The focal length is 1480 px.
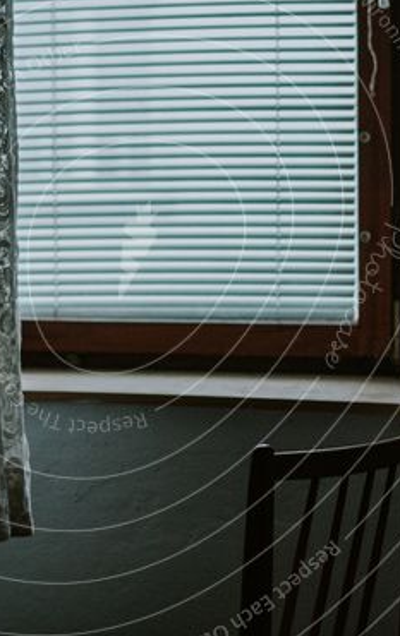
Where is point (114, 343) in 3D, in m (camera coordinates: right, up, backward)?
(-0.15, -0.05, -2.61)

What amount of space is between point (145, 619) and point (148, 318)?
522 mm

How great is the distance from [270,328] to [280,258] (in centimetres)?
12

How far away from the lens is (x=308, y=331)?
254 centimetres

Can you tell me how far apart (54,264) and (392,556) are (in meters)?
0.78

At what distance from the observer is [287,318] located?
8.33ft

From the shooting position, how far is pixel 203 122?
255cm

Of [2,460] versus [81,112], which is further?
[81,112]

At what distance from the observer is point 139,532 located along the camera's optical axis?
8.04 feet

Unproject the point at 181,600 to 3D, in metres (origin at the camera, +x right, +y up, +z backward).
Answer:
(-0.03, -0.46, -2.43)

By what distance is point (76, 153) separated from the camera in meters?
2.60

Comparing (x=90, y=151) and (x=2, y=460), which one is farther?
(x=90, y=151)

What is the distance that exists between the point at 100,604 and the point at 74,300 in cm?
53

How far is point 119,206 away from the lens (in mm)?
2593

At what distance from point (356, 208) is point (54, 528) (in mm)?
743

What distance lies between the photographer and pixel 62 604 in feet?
8.11

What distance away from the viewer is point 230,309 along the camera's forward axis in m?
2.56

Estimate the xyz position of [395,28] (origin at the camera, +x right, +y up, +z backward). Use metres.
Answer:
(0.33, 0.49, -2.52)

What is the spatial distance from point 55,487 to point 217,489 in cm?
27

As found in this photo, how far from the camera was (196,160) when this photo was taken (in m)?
2.56
